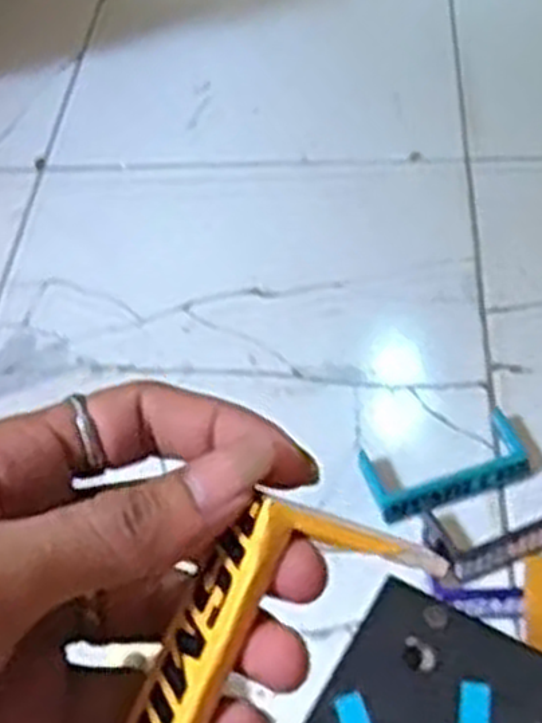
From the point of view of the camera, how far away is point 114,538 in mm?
230

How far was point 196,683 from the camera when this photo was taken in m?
0.24

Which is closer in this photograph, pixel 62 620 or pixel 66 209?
pixel 62 620

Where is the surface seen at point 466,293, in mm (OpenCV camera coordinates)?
(152, -54, 821)

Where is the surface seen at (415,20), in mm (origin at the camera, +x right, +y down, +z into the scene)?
(150, -353, 1064)

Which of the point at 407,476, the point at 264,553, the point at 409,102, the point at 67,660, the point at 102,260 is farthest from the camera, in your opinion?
the point at 409,102

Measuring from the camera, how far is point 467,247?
0.85 m

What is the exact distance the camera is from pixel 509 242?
2.782 feet

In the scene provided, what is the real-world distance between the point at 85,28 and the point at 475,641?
82.8cm

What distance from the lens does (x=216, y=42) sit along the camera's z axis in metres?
1.08

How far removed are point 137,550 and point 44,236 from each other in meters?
0.72

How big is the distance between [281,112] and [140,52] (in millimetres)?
192

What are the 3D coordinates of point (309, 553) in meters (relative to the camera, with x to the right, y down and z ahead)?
(0.008, 0.043, 0.241)

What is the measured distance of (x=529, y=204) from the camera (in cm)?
87.2

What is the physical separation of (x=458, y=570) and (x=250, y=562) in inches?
17.71

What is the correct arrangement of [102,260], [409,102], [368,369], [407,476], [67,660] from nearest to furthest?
[67,660]
[407,476]
[368,369]
[102,260]
[409,102]

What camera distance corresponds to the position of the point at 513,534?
676 millimetres

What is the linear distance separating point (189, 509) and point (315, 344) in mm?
579

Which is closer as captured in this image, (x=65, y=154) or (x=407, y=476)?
(x=407, y=476)

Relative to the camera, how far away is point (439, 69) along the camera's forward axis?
100.3 cm

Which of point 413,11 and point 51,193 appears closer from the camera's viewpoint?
point 51,193

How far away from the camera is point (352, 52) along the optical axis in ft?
3.42

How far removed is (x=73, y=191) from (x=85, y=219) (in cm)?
4.2
